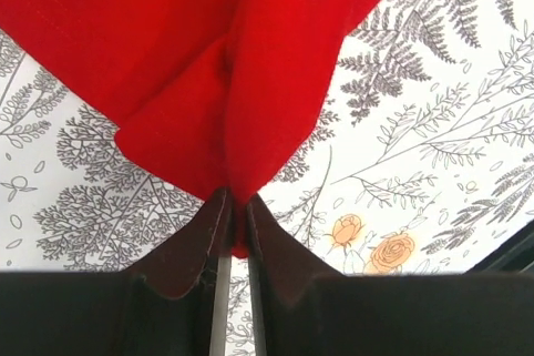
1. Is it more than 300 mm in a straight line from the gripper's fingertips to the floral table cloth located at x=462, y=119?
Nope
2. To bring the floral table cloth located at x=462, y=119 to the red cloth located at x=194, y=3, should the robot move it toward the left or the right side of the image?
Left
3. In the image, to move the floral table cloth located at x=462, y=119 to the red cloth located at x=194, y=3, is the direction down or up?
Up
